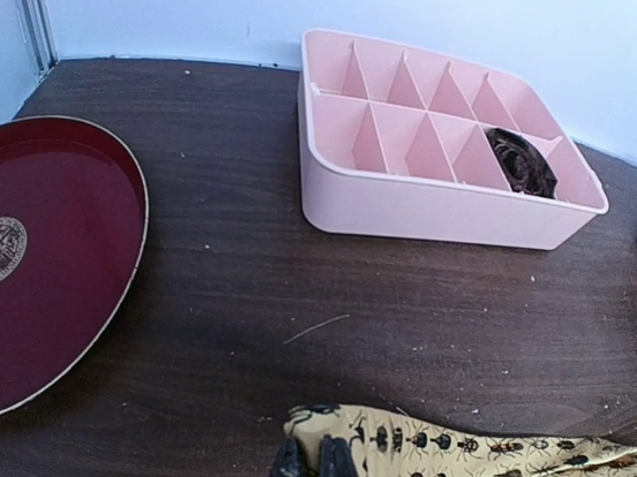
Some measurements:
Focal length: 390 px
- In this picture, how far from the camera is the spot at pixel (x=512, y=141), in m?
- Around 0.365 meters.
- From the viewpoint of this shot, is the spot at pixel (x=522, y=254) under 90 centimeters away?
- Yes.
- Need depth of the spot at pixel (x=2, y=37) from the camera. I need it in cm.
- Around 35.3 centimeters.
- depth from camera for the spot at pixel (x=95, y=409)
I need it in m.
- Around 0.210 meters.
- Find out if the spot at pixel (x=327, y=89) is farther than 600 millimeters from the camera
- No.
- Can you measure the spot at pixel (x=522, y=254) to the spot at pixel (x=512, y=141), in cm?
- Around 11.8 centimeters.
